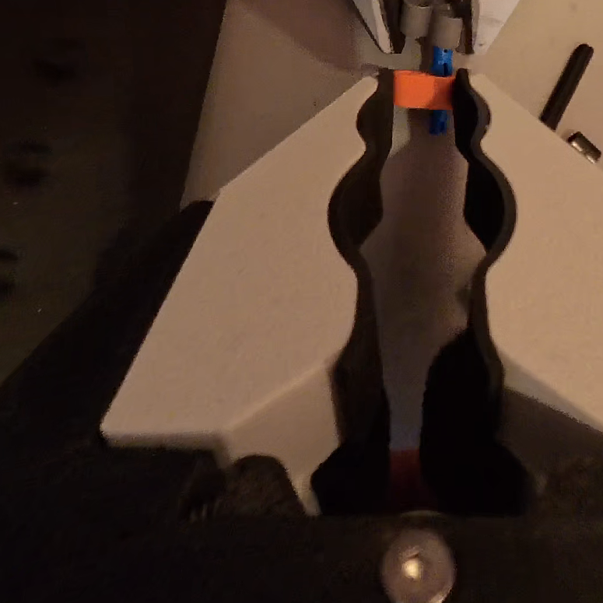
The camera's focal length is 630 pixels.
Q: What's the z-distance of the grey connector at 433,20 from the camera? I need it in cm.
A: 13.2 centimeters
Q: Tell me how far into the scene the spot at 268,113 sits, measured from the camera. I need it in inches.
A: 6.0 inches
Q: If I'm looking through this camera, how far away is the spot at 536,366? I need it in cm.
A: 7.0 centimeters
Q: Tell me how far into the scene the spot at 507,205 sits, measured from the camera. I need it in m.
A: 0.089 meters
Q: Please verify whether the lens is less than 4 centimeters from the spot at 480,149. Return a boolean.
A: False
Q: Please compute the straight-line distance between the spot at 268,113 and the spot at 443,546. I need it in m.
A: 0.117 meters
